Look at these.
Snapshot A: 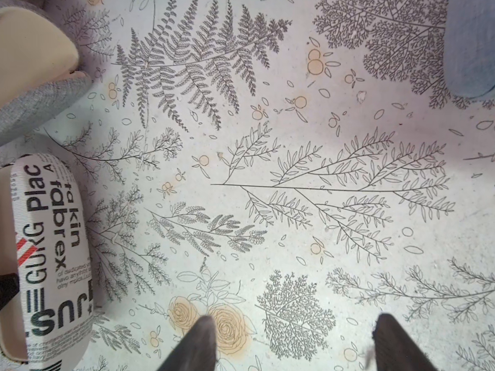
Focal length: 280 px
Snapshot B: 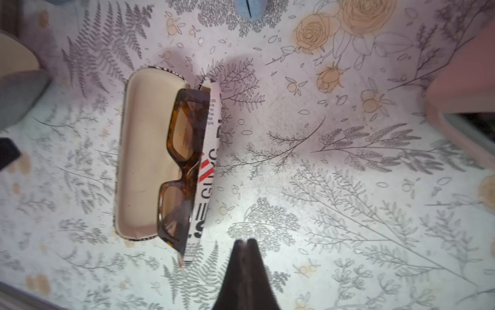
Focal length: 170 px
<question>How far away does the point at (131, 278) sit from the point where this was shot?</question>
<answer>~8.6 inches</answer>
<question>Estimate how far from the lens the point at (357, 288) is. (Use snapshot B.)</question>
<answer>~6.7 inches</answer>
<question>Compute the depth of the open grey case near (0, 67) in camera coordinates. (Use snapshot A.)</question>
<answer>~10.7 inches</answer>
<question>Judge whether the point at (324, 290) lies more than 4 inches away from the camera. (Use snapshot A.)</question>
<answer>yes</answer>
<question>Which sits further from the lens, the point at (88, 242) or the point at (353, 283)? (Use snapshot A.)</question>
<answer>the point at (88, 242)</answer>
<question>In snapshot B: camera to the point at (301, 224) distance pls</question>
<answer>~6.9 inches</answer>
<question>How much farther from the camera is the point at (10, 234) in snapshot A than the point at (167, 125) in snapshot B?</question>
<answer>4.9 inches</answer>
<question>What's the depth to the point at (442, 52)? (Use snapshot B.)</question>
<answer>~5.6 inches</answer>
